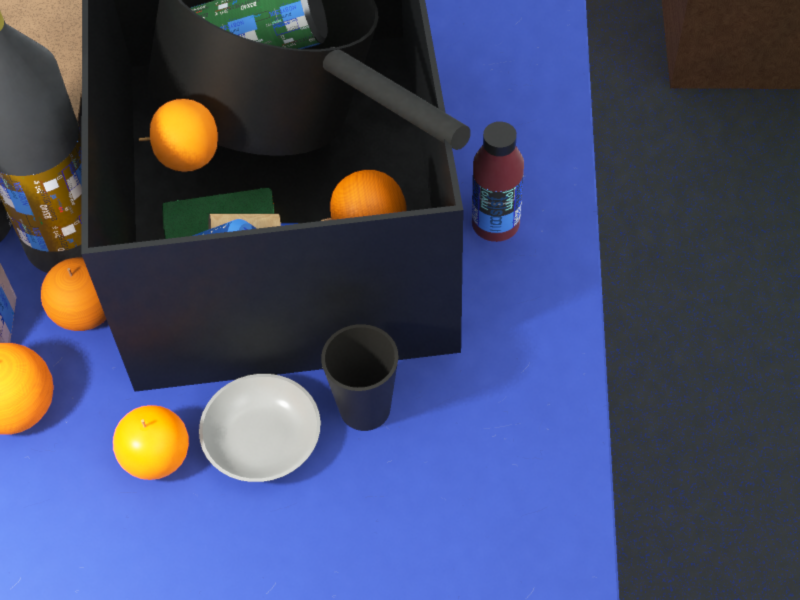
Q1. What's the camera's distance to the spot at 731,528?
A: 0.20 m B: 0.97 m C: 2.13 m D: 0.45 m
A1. C

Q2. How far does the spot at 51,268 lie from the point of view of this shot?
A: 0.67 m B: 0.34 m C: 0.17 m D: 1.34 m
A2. D

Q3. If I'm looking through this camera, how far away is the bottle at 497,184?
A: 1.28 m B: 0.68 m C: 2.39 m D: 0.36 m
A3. A

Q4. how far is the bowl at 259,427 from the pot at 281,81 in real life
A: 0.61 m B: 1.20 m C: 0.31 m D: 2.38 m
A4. C

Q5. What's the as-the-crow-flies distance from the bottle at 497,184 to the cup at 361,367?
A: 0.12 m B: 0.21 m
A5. B

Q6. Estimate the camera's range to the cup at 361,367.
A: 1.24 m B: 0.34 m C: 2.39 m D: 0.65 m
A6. A

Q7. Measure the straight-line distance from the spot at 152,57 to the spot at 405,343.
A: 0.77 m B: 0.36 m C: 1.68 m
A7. B

